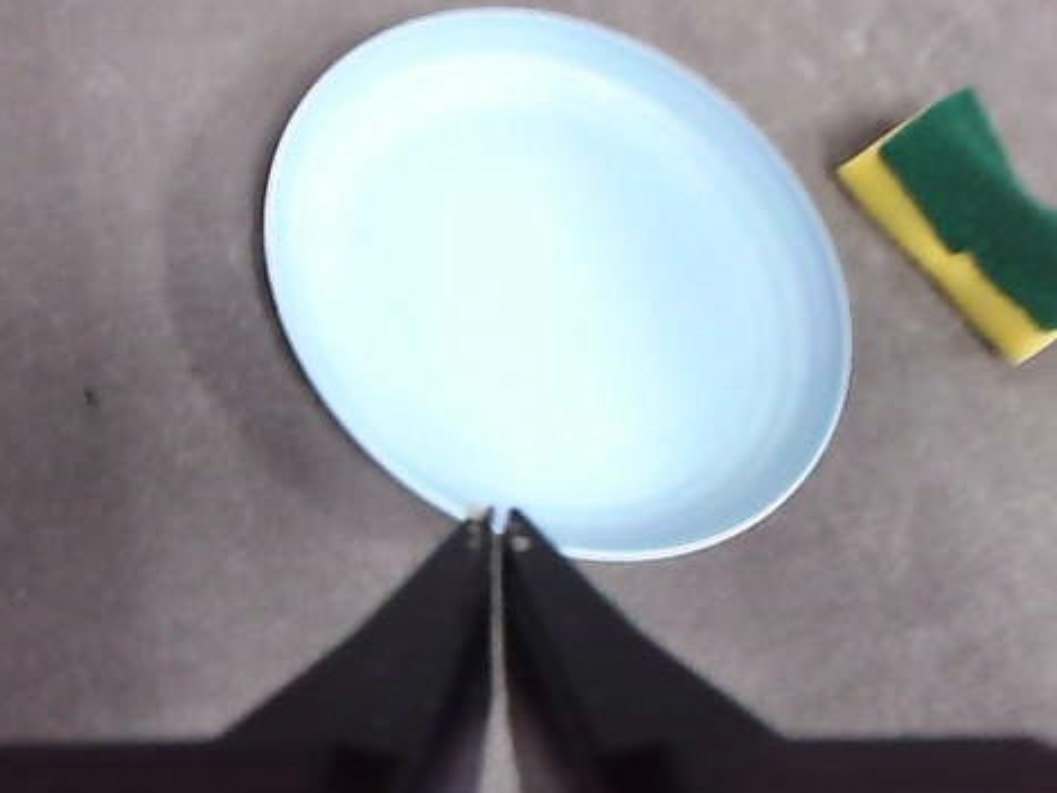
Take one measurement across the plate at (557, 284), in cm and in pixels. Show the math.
Real size ≈ 20.2 cm
Opposite edges: (268, 183), (846, 379)
Size in the image = √((846 - 268)² + (379 - 183)²) = 610 px
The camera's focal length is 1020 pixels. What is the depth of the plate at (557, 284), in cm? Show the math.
Depth = focal length × real size / size in the image = 1020 × 20.2 / 610 = 33.8 cm
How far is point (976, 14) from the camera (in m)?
0.507
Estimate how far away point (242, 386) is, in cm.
30.2
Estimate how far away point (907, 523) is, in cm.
36.0
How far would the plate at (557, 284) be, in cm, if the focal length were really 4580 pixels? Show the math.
Depth = focal length × real size / size in the image = 4580 × 20.2 / 610 = 151.7 cm
